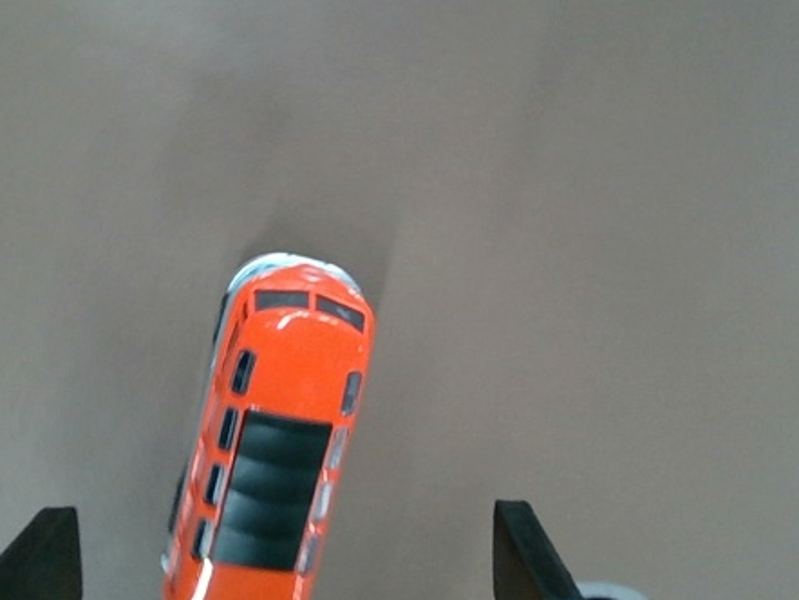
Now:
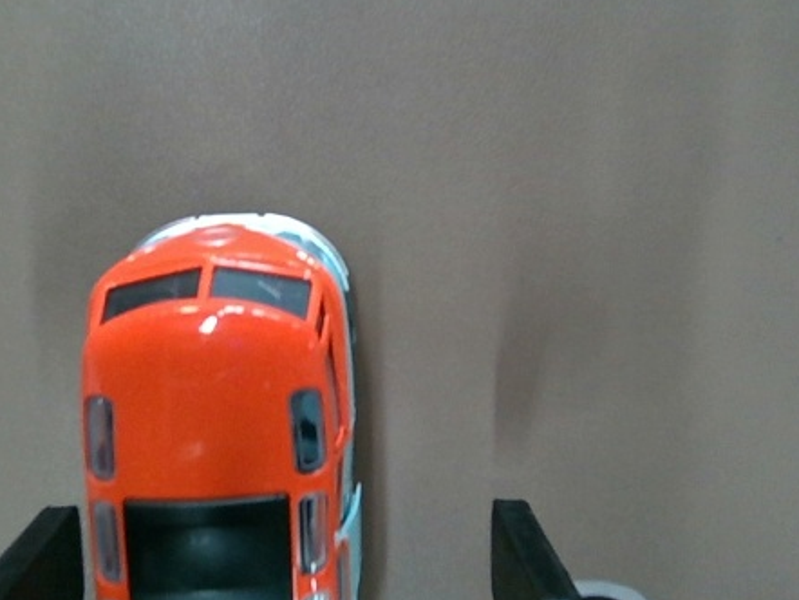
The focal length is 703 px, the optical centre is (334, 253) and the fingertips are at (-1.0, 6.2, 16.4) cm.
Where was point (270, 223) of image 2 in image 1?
[331, 270]
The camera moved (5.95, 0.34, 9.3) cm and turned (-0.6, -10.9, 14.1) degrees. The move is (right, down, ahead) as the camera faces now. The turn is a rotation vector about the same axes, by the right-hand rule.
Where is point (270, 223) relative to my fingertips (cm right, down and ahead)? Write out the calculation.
In image 1: (331, 270)
Lens distortion: small
Corrected for the turn = (331, 270) rotated by (0.6, 10.9, -14.1) degrees = (468, 247)
Shift in x = 468 - 270 = 198 px
Pixels from centre = 468 - 334 = 134 px
Depth = (focal length * move right - pixels from centre * move ahead) / shift = (703 * 5.95 - 134 * 9.3) / 198 = (4182.85 - 1246.2) / 198 = 2936.65 / 198 = 14.8 cm
Right of the camera = (x - centre x) * depth / focal length = (270 - 334) * 14.8 / 703 = -1.3 cm
Down from the camera = (y - centre y) * depth / focal length = (223 - 253) * 14.8 / 703 = -0.6 cm
From the fingertips = (right, down, depth) - fingertips = (-1.3, -0.6, 14.8) - (-1.0, 6.2, 16.4) = (-0.3, -6.8, -1.6) cm
Is that point where the fingertips would close? no
